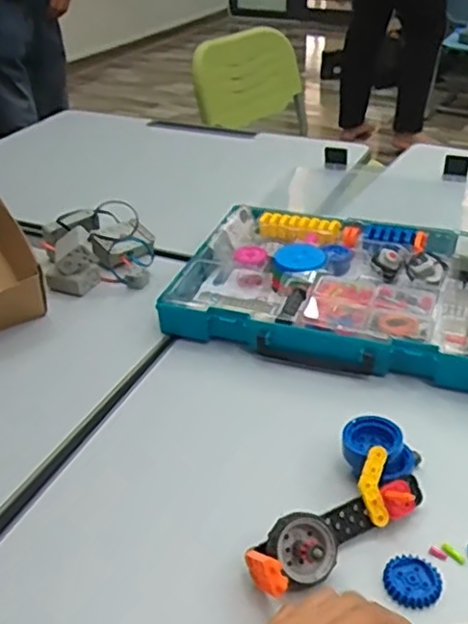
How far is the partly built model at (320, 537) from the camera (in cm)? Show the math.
Opposite edges: (400, 427), (269, 595)
Real size ~ 16.3 cm
Apparent size = sqrt((400 - 269)**2 + (595 - 427)**2) = 213 px
Focal length ~ 660 px
Depth = focal length * real size / apparent size = 660 * 16.3 / 213 = 50.5 cm
